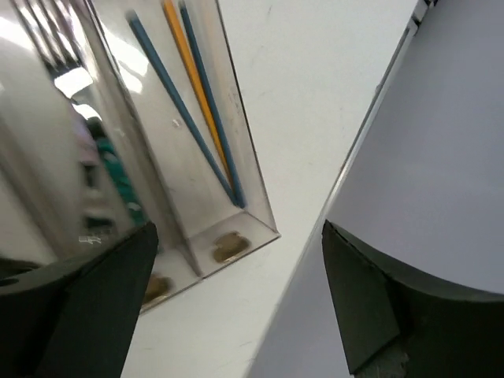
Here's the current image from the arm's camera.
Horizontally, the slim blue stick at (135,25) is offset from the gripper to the left.
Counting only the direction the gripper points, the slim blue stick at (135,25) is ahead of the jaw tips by 167 millimetres.
